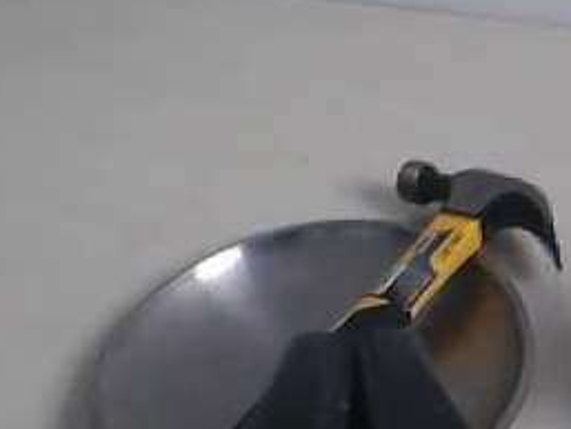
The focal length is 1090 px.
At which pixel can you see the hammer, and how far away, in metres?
(432, 258), 0.531 metres

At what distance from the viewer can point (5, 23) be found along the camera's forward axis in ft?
3.13

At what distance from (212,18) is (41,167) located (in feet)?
0.70

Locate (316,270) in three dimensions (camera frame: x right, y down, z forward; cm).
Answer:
(1.6, 2.9, 57.7)

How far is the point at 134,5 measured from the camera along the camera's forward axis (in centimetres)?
92.9

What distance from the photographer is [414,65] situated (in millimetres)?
748

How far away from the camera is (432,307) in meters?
0.54

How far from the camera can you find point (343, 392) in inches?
4.01

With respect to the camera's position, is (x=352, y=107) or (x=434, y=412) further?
(x=352, y=107)

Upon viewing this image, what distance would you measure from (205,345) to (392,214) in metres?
0.13

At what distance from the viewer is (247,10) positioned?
0.88 meters

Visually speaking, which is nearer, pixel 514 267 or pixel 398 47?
pixel 514 267

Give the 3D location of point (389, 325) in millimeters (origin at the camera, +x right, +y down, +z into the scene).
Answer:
(48, 50, 503)

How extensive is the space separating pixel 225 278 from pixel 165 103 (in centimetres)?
23.0

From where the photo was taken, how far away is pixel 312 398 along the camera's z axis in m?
0.10

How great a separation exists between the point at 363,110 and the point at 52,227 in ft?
0.69

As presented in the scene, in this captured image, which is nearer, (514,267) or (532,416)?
(532,416)

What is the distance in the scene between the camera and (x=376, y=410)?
0.10m
